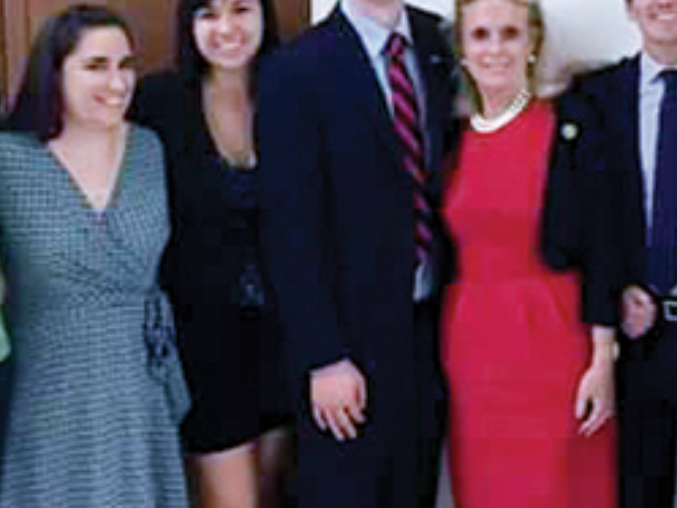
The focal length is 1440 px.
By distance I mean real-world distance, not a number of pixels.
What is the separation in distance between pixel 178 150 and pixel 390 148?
1.35 feet

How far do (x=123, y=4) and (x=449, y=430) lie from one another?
130cm

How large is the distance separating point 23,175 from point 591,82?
3.53ft

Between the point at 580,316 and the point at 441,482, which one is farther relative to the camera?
the point at 441,482

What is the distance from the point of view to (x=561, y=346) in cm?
264

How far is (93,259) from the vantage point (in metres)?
2.59

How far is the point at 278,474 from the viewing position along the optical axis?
2.99m

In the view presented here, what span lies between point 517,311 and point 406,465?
14.4 inches

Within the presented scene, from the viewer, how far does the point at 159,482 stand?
273cm

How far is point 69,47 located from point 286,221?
19.1 inches

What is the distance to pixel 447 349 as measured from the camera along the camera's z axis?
270 centimetres

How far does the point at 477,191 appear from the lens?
103 inches

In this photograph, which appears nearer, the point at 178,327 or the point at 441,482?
the point at 178,327

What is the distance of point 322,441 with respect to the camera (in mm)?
2714

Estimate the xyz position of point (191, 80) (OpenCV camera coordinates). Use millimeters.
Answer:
(-281, -336, 2819)

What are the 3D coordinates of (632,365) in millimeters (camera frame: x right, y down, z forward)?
(573, 219, 2783)

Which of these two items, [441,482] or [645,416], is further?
[441,482]

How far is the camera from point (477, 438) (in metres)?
2.69

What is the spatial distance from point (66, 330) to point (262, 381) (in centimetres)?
42

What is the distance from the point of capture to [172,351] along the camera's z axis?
2727mm

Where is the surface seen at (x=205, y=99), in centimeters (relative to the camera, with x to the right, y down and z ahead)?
(-25, -30, 282)
